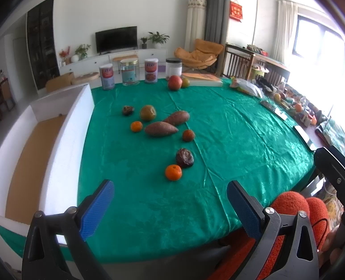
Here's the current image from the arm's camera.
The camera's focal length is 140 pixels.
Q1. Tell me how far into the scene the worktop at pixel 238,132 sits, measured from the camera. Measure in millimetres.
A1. about 398 millimetres

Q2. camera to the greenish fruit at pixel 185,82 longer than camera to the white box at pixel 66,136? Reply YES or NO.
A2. YES

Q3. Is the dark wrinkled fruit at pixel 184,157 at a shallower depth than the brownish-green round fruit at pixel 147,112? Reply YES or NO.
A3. YES

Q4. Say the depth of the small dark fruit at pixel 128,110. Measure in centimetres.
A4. about 41.1 centimetres

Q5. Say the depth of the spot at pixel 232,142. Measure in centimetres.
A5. about 36.3 centimetres

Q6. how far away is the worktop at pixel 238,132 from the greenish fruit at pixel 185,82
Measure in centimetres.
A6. about 33.5 centimetres

